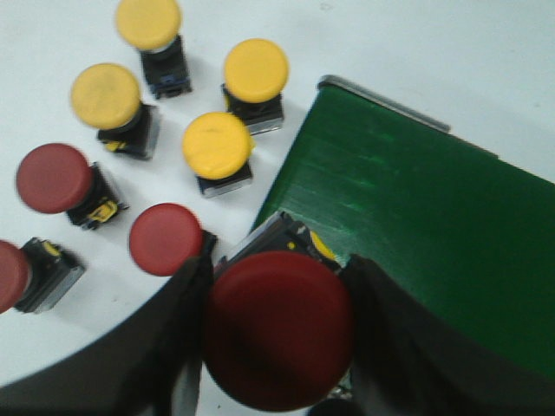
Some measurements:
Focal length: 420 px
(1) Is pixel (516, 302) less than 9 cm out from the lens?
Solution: no
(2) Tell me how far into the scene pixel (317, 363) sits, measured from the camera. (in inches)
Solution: 4.1 in
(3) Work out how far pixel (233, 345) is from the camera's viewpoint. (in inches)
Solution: 4.1 in
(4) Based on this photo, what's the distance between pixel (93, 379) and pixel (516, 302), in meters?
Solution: 0.234 m
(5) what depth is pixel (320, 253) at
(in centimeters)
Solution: 13.7 cm
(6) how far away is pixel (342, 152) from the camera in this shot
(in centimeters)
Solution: 24.5 cm
